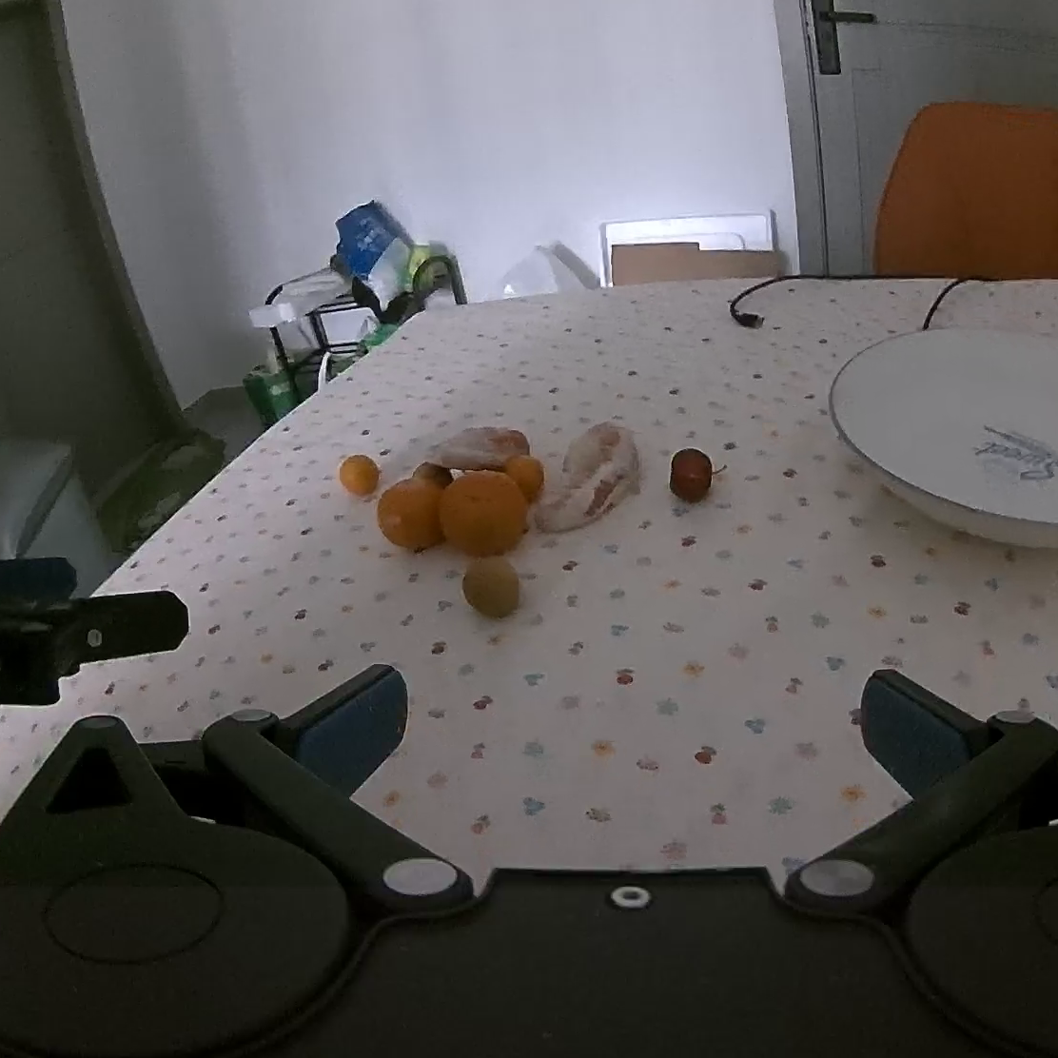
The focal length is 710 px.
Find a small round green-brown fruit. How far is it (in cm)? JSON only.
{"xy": [491, 585], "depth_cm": 30.3}
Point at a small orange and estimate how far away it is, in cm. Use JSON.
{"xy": [485, 507], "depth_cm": 33.3}
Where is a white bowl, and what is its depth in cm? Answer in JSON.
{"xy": [1014, 439], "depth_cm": 35.2}
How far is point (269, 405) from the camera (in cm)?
211.1
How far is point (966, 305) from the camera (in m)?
0.515
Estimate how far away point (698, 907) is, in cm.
5.3
